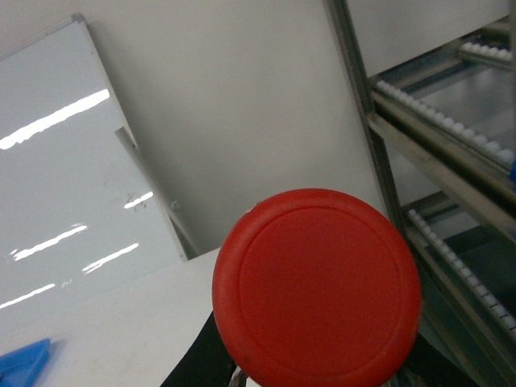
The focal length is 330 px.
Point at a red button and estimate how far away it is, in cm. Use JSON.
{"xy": [317, 289], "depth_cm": 6.4}
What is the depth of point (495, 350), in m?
0.812
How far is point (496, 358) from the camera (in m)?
0.813
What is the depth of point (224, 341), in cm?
6.0
